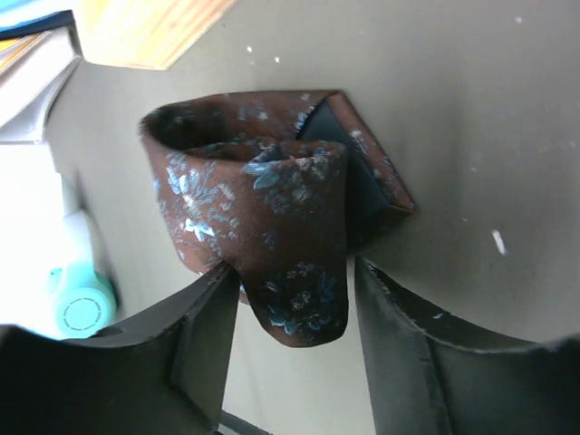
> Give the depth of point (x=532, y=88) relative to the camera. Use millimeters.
About 100 millimeters.
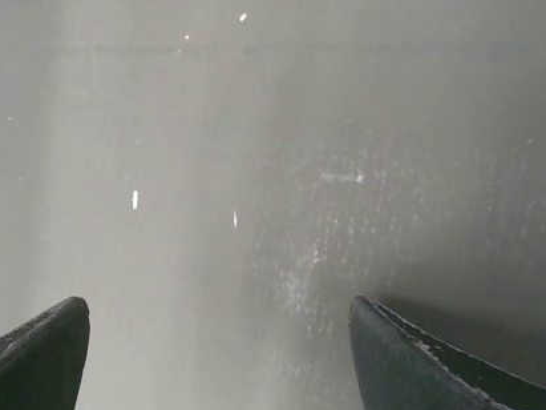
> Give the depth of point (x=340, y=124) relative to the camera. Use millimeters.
About 162 millimeters.
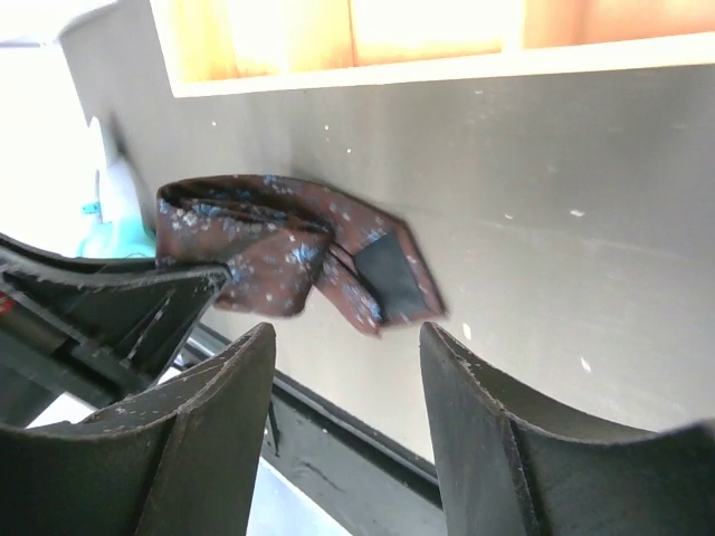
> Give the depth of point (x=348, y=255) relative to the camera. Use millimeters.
About 282 millimeters.
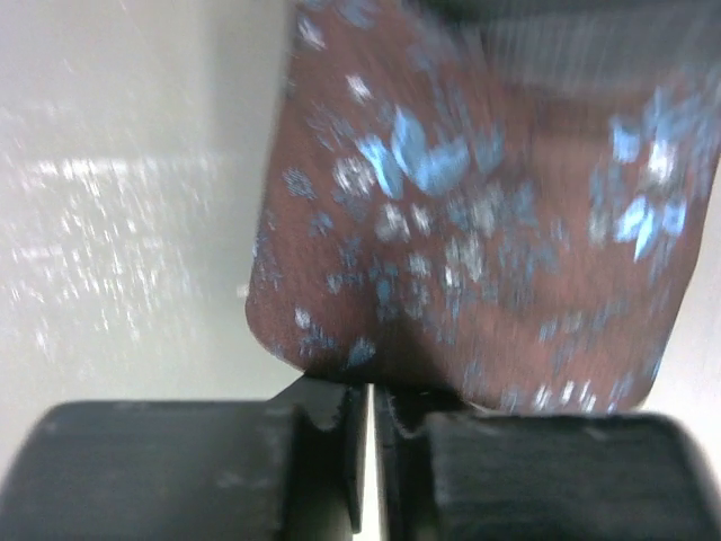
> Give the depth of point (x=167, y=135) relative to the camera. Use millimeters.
About 124 millimeters.
